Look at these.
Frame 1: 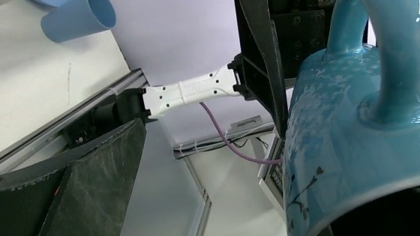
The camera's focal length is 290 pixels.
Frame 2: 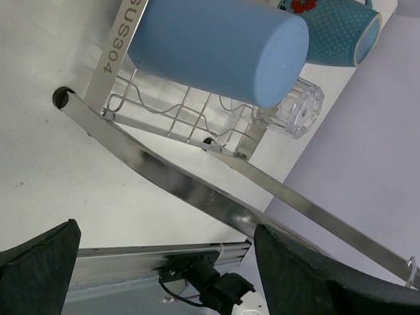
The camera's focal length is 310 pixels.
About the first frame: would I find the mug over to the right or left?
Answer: right
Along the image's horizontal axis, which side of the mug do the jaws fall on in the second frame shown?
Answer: left
